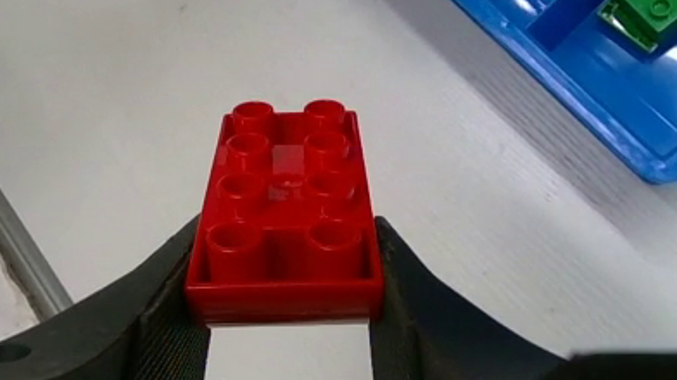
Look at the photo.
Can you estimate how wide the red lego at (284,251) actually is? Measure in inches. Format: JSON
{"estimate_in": 1.3}

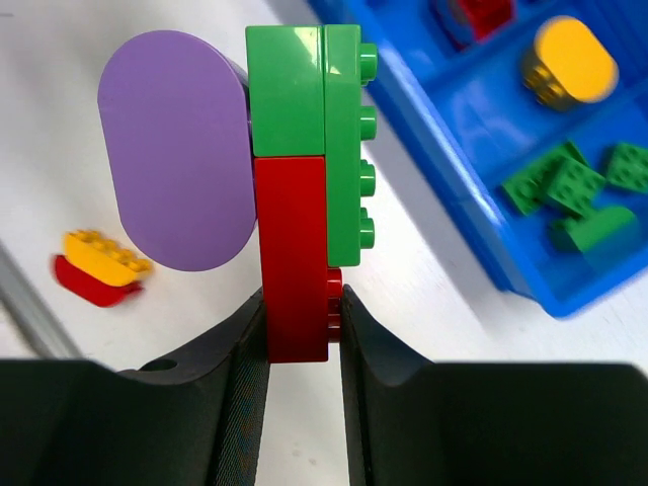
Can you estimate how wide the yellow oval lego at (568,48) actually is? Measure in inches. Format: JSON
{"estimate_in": 1.5}

